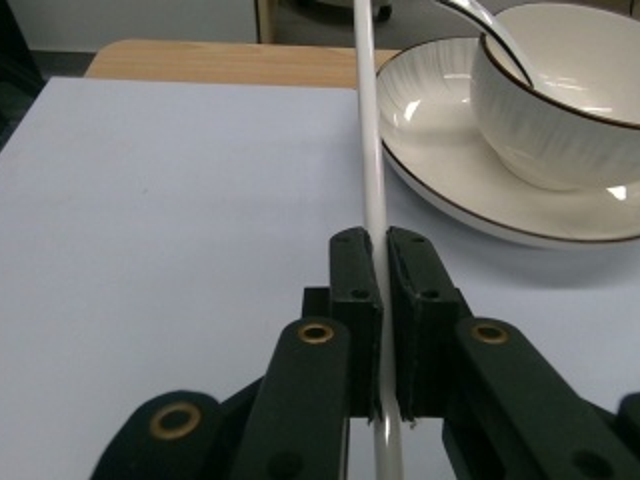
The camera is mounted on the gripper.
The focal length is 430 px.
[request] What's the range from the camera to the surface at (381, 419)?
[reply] About 3.4 inches
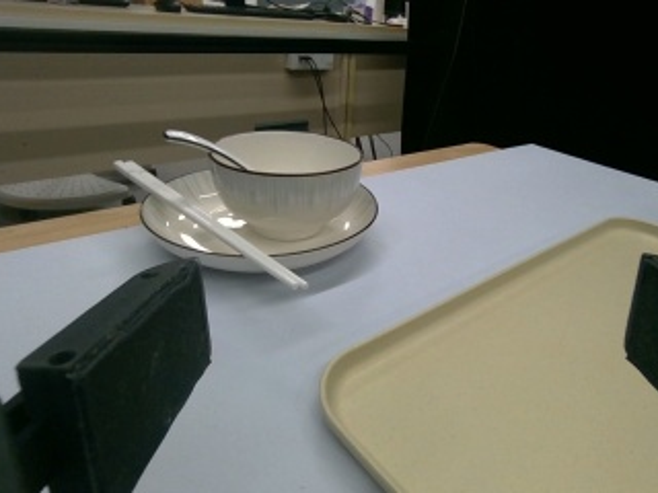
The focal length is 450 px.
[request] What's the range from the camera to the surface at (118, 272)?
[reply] About 12.4 inches
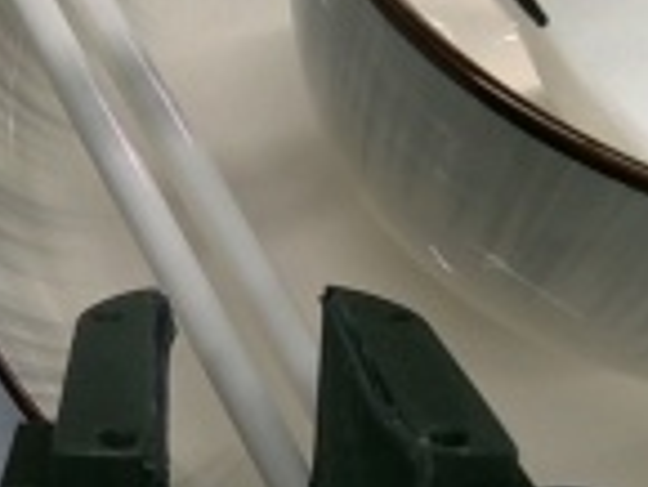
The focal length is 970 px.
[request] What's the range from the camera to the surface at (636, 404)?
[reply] About 6.1 inches
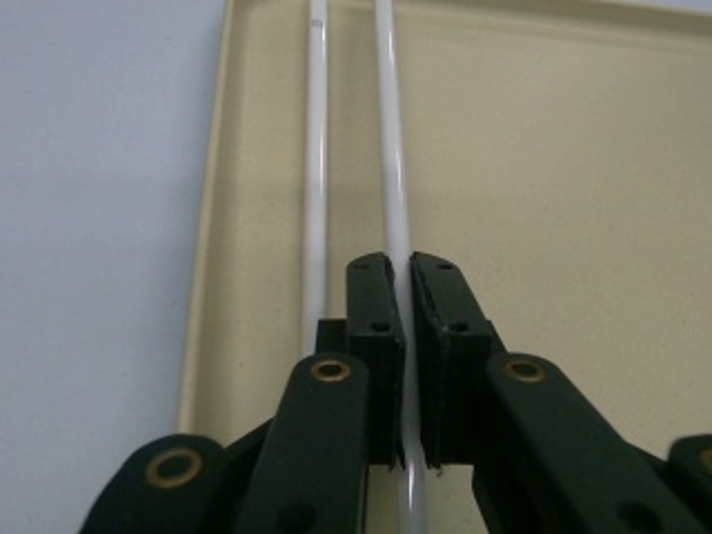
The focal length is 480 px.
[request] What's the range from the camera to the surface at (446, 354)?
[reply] About 3.0 inches
